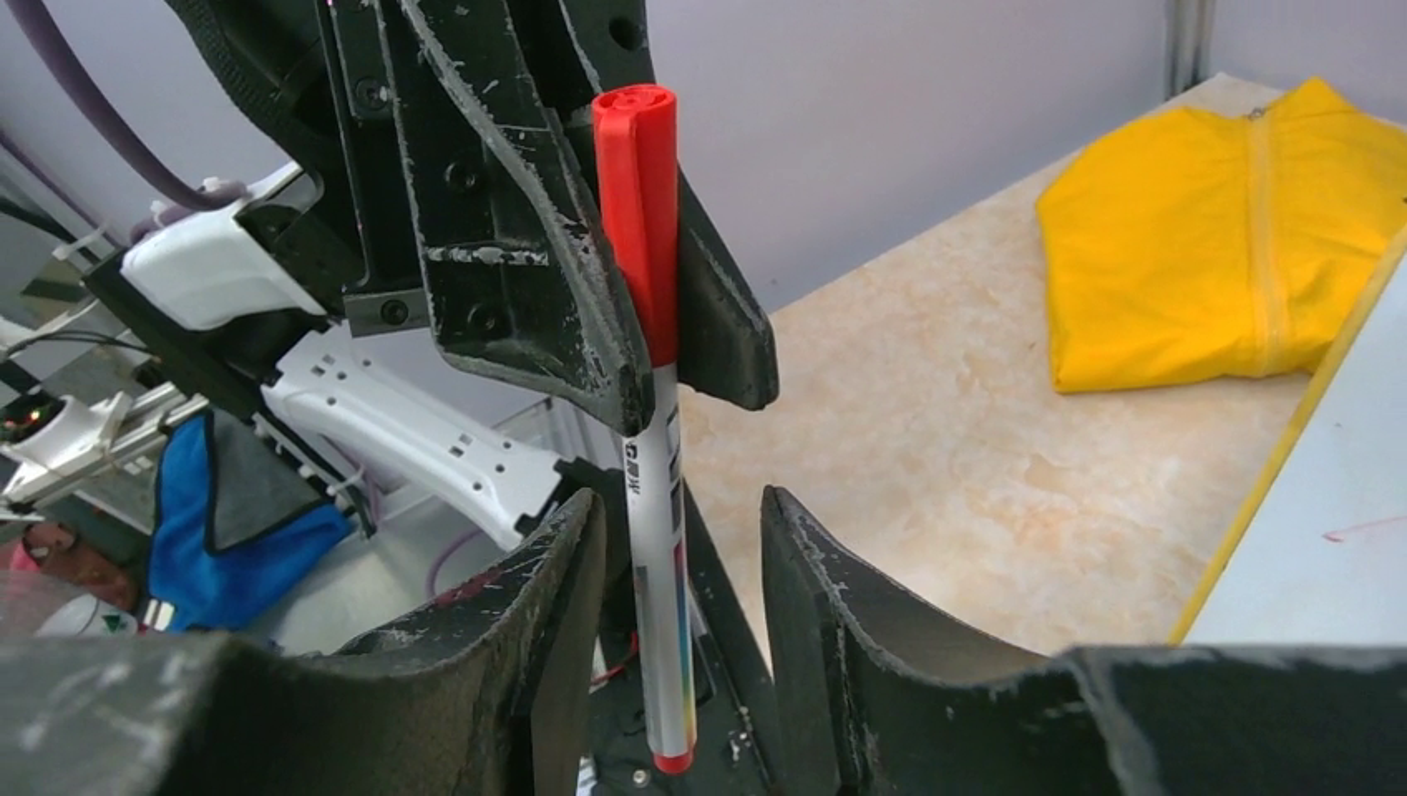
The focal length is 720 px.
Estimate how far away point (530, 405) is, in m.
0.785
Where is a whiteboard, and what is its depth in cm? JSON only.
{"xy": [1311, 584], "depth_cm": 30.6}
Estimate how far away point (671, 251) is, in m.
0.113
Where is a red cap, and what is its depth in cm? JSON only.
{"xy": [632, 111], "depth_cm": 10.0}
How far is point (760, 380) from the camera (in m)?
0.110
